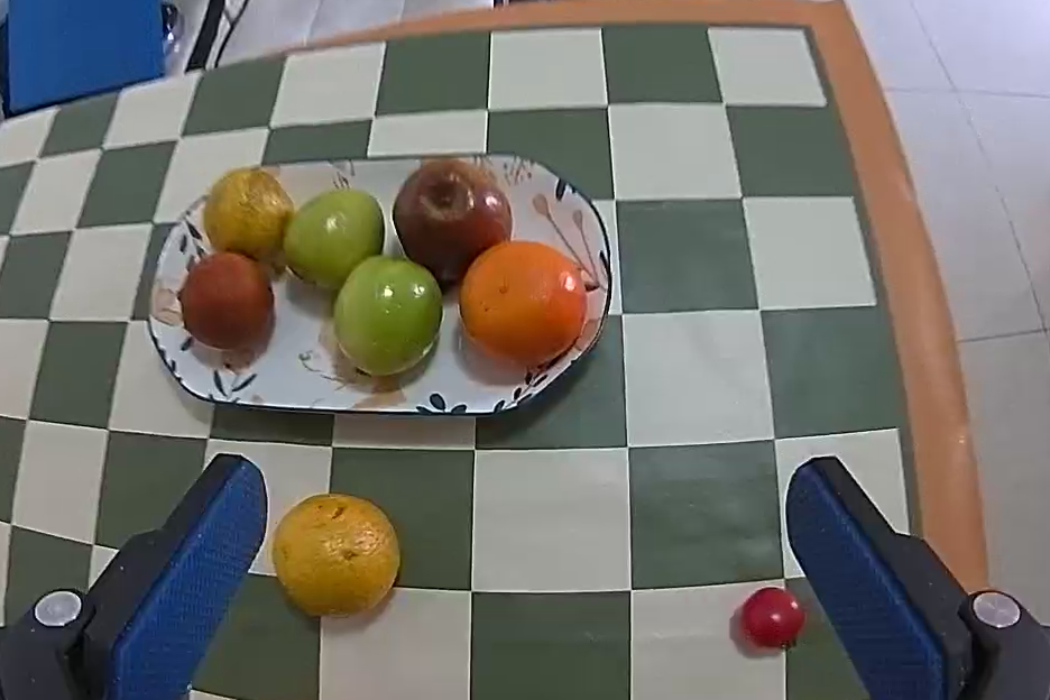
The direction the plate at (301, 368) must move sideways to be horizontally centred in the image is right.
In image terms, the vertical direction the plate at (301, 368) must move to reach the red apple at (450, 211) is up.
